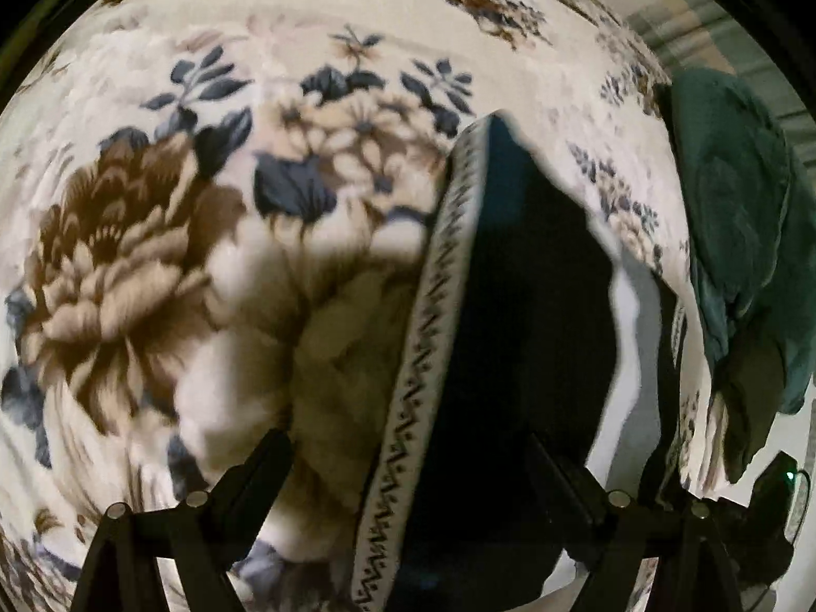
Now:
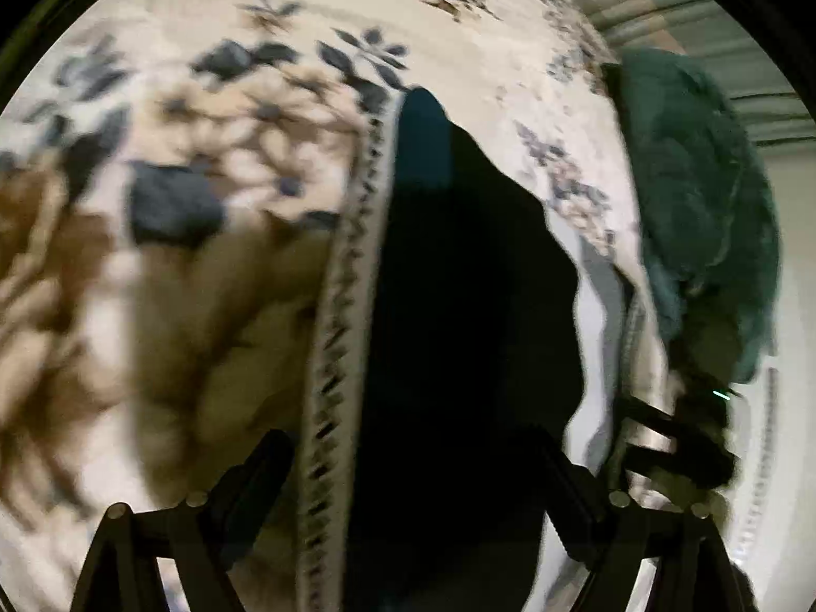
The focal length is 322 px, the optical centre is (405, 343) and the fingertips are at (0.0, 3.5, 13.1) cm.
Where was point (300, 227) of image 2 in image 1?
[391, 216]
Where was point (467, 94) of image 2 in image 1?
[524, 117]
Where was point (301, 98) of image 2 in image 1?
[389, 117]
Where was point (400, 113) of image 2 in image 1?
[488, 137]
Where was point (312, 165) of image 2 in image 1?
[399, 171]
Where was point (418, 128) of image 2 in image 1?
[502, 150]
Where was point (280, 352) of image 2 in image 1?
[369, 309]
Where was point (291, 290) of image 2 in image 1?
[383, 263]
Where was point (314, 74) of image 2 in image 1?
[398, 99]
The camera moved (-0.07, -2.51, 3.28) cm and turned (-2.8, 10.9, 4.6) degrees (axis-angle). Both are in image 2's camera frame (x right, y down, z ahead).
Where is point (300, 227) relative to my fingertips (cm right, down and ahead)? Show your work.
In image 1: (391, 216)
Lens distortion: small
Without the rotation = (391, 216) rotated by (2.8, -10.9, -4.6) degrees = (316, 197)
Disparity in y = 197 - 227 = -30 px
Pixels from centre = 197 - 343 = -146 px
Depth = (focal length * move down - pixels from centre * move ahead) / disparity = (322 * (-2.51) - (-146) * 3.28) / (-30) = (-808.22 - (-478.88)) / (-30) = -329.34 / (-30) = 11.0 cm
Right of the camera ~ -3.9 cm
Down from the camera ~ -4.3 cm
From the fingertips = (right, down, depth) - fingertips = (-3.9, -4.3, 11.0) - (0.0, 3.5, 13.1) = (-3.9, -7.8, -2.1) cm
Would closing now pinch that exact spot? no
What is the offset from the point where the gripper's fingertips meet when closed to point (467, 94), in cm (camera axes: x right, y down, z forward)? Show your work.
In image 1: (524, 117)
Lens distortion: too large to triangulate
Depth ~ 18.0 cm
Right of the camera ~ 4.6 cm
Down from the camera ~ -18.2 cm
From the fingertips = (right, down, depth) - fingertips = (4.6, -18.2, 18.0) - (0.0, 3.5, 13.1) = (4.6, -21.7, 4.9) cm
Would closing now pinch that exact spot? no
